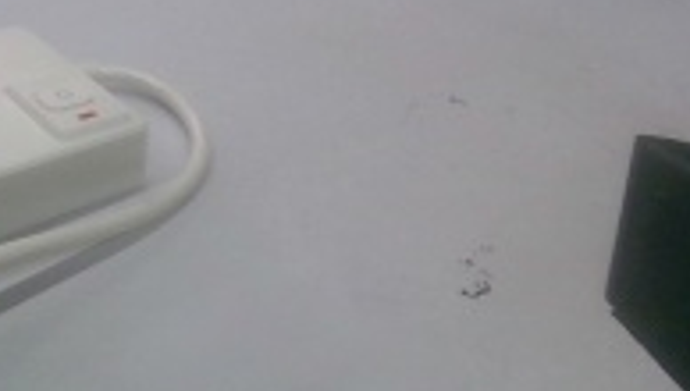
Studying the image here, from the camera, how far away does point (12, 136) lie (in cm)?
22.5

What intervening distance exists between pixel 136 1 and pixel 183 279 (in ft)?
0.673

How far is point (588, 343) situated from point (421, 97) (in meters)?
0.144

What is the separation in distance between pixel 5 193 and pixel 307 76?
6.76 inches

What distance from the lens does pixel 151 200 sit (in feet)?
0.801

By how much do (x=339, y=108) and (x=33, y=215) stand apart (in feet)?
0.494

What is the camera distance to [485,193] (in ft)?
1.017

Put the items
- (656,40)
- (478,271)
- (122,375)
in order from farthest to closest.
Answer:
(656,40), (478,271), (122,375)

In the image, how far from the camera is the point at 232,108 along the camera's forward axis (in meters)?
0.317

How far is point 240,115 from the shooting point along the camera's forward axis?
31.5 cm

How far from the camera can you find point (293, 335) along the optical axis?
0.224m

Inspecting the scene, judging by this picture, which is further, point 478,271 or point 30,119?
point 478,271

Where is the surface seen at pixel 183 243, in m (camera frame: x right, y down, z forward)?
(-0.052, 0.015, 0.243)

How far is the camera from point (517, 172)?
0.329 meters

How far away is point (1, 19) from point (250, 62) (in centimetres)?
11.9

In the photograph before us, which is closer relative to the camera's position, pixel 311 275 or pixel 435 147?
pixel 311 275

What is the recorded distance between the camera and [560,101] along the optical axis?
39.2 cm

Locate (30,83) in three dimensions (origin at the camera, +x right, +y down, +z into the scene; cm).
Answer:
(-10.9, -3.8, 25.2)

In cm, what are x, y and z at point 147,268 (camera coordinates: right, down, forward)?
(-6.0, 2.2, 22.9)

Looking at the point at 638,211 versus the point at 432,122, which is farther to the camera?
the point at 432,122

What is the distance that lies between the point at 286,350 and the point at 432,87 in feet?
0.622

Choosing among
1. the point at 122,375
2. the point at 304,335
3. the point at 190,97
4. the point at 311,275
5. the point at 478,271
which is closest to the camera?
the point at 122,375

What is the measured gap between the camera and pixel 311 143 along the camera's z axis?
12.16 inches
